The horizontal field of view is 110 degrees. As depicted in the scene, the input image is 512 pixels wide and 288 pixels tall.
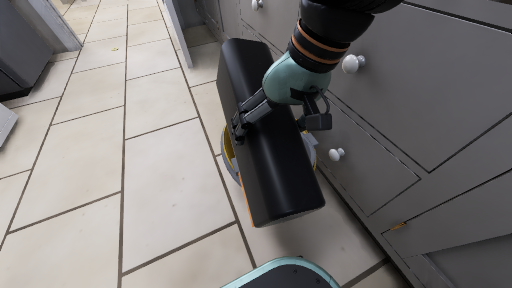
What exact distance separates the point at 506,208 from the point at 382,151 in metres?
0.177

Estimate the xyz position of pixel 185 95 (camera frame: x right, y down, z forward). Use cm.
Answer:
(-46.6, -32.1, 119.9)

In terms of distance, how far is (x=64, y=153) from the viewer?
0.929 metres

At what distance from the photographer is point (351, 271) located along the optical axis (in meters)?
0.573

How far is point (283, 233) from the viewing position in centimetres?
65.0

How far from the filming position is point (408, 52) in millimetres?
287

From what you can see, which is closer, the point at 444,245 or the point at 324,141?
the point at 444,245

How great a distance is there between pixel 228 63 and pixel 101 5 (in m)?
3.782

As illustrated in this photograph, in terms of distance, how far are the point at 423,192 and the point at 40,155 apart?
1.535m

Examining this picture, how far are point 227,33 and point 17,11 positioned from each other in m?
1.620

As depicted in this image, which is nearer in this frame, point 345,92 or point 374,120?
point 374,120

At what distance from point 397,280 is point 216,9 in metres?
1.606

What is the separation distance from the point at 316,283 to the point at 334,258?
28.8 centimetres

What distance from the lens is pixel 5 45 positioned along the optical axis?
115.2 cm

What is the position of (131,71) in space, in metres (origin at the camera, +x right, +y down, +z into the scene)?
(-0.981, -0.571, 1.430)

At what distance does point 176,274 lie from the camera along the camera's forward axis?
588 mm

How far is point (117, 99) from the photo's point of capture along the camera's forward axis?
1.203 meters

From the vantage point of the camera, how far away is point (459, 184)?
28.6 cm

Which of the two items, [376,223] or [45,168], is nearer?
[376,223]

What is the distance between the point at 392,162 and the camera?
38.2 centimetres

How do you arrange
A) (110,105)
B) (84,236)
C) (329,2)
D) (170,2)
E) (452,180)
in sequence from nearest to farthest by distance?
(329,2) < (452,180) < (84,236) < (170,2) < (110,105)

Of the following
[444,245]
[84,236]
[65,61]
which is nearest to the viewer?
[444,245]

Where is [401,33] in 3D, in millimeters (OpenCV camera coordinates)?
(230, -175, 287)
